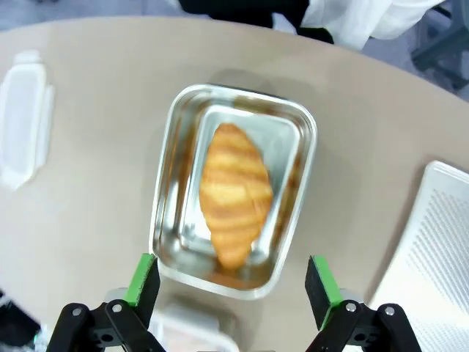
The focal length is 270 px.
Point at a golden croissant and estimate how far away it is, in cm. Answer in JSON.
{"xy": [234, 193], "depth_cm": 23.1}
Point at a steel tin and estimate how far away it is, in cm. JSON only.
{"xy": [165, 168], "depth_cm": 23.6}
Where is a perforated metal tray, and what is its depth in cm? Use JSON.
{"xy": [440, 234], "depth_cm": 24.3}
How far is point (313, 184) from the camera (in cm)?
26.4
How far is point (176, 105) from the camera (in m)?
0.220
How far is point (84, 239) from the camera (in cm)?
33.4
